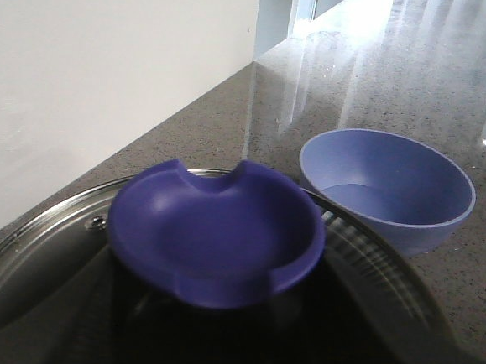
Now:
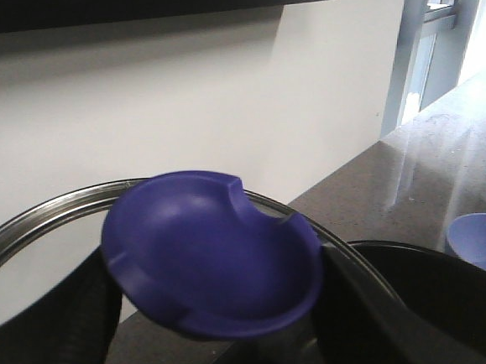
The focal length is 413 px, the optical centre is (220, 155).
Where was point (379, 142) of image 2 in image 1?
[253, 62]
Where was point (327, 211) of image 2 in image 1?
[184, 144]
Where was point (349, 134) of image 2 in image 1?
[214, 52]
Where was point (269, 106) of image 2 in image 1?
[77, 5]
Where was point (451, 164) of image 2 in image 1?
[324, 83]
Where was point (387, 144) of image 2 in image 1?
[261, 65]
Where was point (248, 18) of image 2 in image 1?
out of view
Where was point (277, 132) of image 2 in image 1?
[100, 44]
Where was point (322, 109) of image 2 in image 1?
[169, 17]
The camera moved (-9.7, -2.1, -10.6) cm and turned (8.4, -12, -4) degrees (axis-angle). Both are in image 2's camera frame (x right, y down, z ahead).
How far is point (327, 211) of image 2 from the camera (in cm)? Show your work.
Same point in image 1: (184, 144)
Lens distortion: small
With the camera's turn undone = (184, 144) rotated by (-8.4, 12, 4) degrees = (270, 206)
Shift in x = 270 − 327 = -57 px
Pixels from centre = 270 − 220 = 50 px
Depth = (focal length × move right − pixels from centre × move ahead) ÷ shift = (413 × (-9.7) − 50 × (-10.6)) ÷ (-57) = (-4006.1 − (-530)) ÷ (-57) = -3476.1 ÷ (-57) = 61.0 cm
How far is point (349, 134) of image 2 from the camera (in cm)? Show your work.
Same point in image 1: (214, 52)
Lens distortion: small
With the camera's turn undone = (214, 52) rotated by (-8.4, 12, 4) degrees = (306, 116)
Shift in x = 306 − 349 = -43 px
Pixels from centre = 306 − 220 = 86 px
Depth = (focal length × move right − pixels from centre × move ahead) ÷ shift = (413 × (-9.7) − 86 × (-10.6)) ÷ (-43) = (-4006.1 − (-911.6)) ÷ (-43) = -3094.5 ÷ (-43) = 72.0 cm
